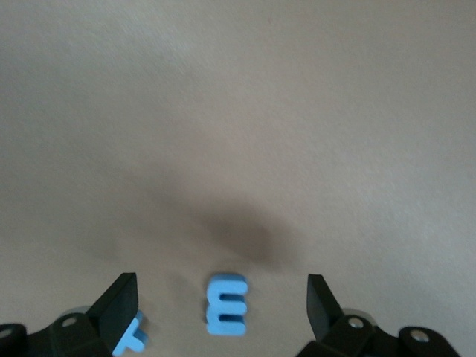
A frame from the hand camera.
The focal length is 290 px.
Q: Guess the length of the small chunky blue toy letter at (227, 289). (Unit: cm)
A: About 3.7 cm.
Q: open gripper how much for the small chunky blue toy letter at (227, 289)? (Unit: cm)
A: About 2.2 cm.
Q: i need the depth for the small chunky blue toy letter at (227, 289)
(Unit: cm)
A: About 17.0 cm.
